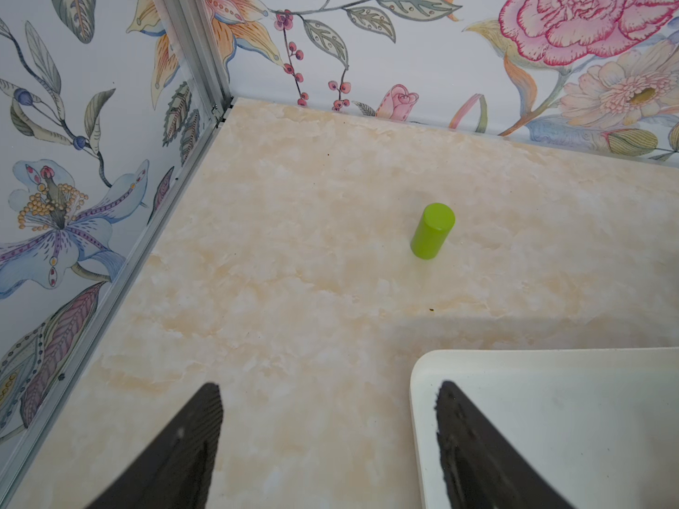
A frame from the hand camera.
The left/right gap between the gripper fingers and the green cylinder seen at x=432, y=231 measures 9 cm to the right.
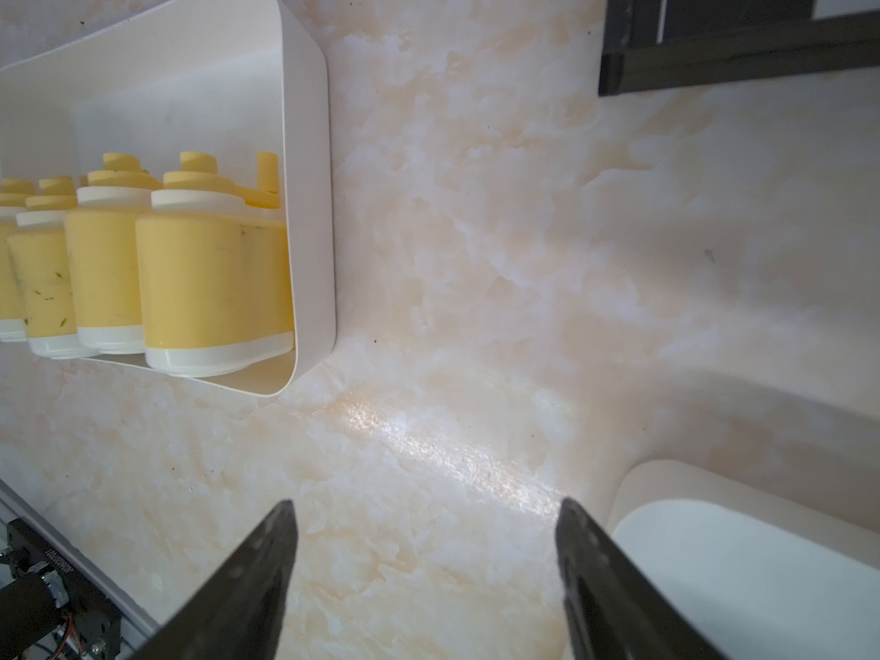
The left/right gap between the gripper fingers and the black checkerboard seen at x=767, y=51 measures 11 cm to the right.
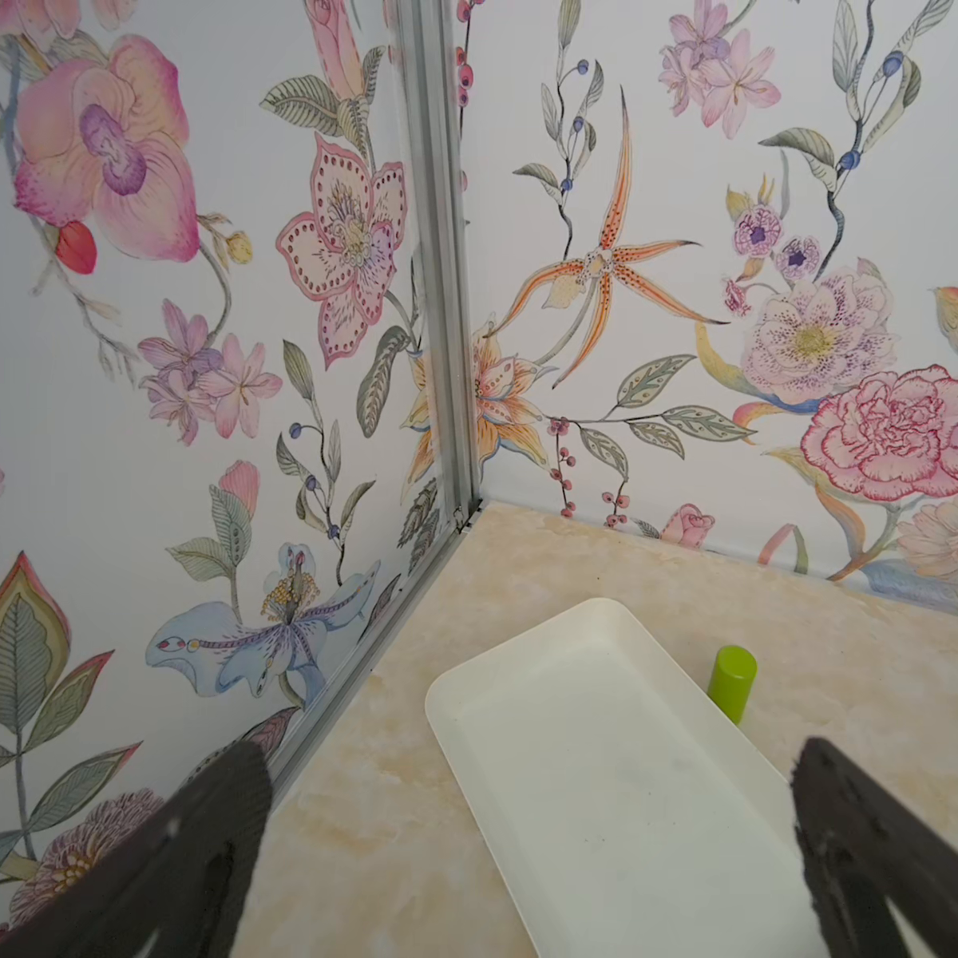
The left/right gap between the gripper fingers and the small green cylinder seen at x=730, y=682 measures 15 cm to the right.
